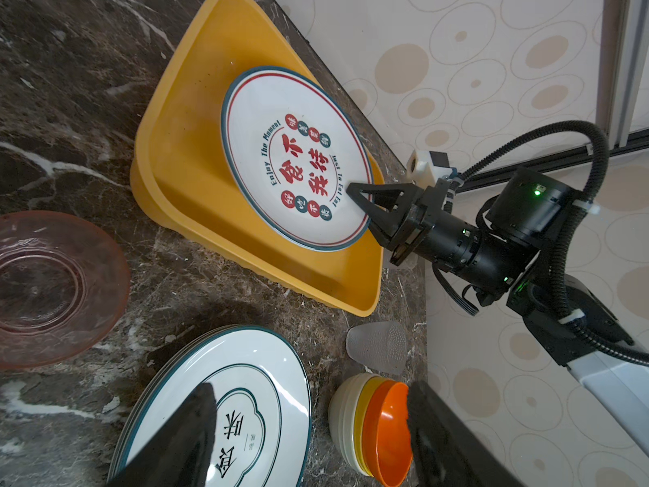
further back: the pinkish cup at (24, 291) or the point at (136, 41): the point at (136, 41)
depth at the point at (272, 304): 0.347 m
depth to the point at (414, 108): 0.651 m
